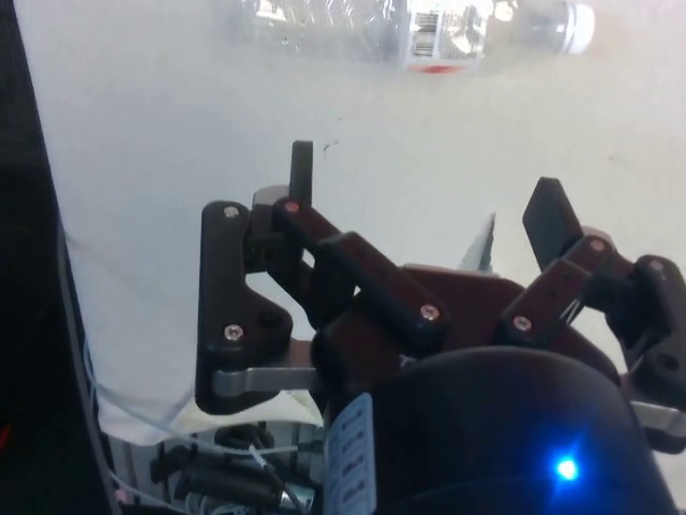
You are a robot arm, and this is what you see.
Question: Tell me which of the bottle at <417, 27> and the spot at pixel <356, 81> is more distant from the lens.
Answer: The spot at pixel <356, 81>

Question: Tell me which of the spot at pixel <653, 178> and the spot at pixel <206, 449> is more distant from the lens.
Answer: The spot at pixel <206, 449>

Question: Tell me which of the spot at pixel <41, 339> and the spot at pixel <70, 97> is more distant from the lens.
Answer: The spot at pixel <41, 339>

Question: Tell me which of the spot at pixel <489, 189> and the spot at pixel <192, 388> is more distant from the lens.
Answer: The spot at pixel <192, 388>

